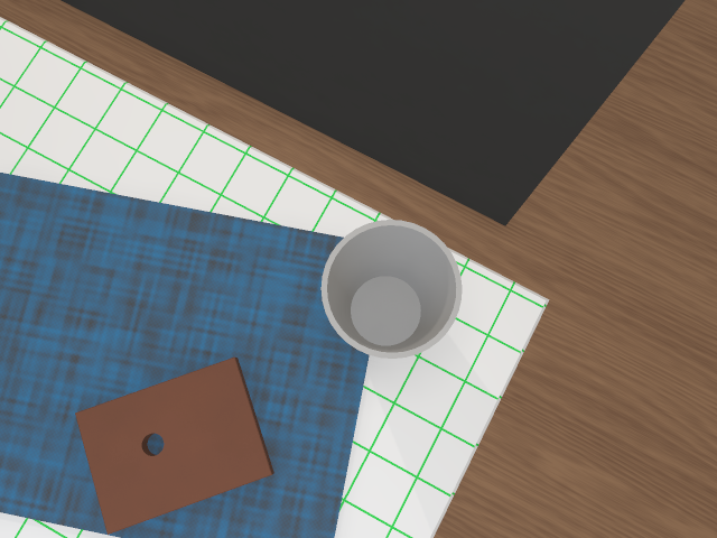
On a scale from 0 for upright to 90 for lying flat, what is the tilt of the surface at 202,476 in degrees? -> About 90°.
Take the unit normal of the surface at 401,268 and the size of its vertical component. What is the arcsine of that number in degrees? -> About 7°.
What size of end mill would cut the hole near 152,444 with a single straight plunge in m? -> About 0.013 m.
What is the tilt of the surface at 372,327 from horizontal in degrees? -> About 0°.
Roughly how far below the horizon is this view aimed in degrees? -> About 79°.
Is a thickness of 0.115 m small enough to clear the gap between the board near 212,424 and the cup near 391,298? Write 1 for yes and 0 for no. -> 0
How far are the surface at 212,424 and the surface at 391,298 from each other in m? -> About 0.133 m.
